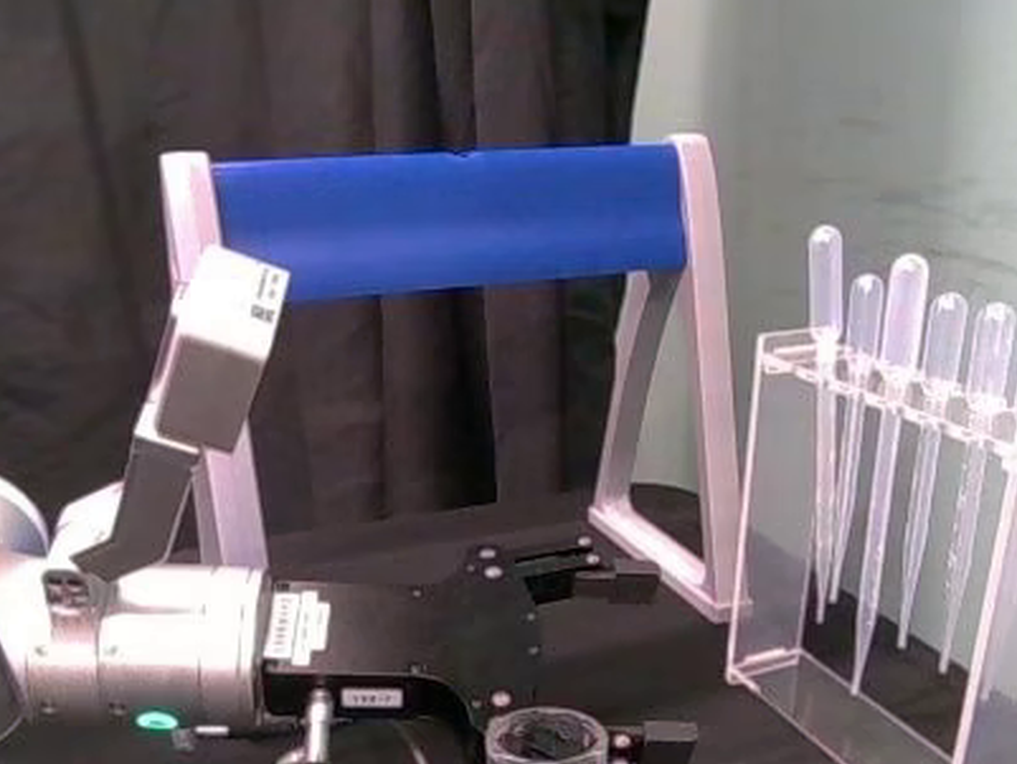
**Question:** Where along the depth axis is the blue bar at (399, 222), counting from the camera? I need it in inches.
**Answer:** 20 inches

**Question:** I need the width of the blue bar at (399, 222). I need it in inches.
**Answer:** 3 inches

